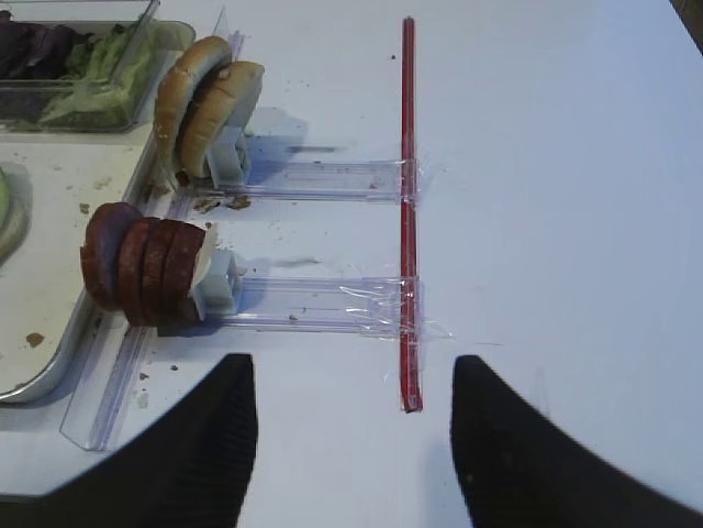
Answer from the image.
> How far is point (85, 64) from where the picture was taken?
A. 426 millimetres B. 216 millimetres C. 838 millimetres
A
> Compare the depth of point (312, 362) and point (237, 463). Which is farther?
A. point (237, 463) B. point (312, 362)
B
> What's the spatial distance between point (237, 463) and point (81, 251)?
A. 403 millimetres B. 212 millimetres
B
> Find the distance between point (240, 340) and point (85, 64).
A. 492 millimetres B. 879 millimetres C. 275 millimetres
C
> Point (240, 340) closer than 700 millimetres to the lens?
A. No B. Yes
B
